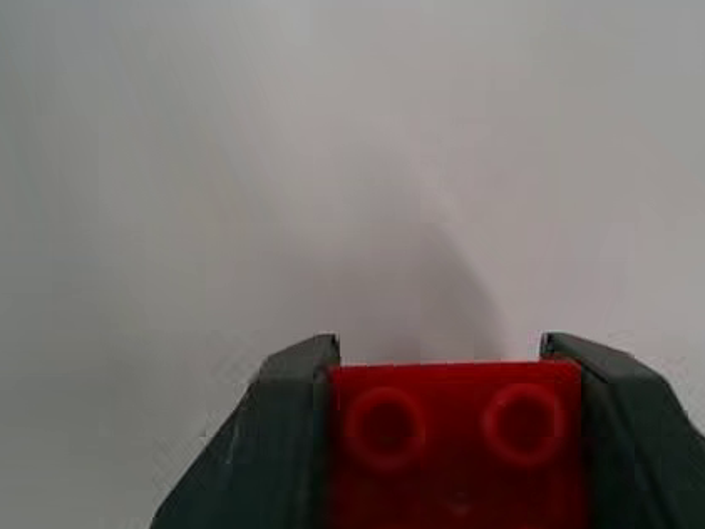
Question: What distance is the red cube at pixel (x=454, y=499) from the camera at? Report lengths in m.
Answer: 0.07 metres.

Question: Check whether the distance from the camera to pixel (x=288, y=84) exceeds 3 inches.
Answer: Yes.

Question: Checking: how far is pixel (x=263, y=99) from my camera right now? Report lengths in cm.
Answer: 14 centimetres.

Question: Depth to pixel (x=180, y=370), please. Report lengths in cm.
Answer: 12 centimetres.

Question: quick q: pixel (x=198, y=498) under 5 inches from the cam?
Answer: Yes.

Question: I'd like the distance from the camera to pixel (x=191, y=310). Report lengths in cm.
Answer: 13 centimetres.

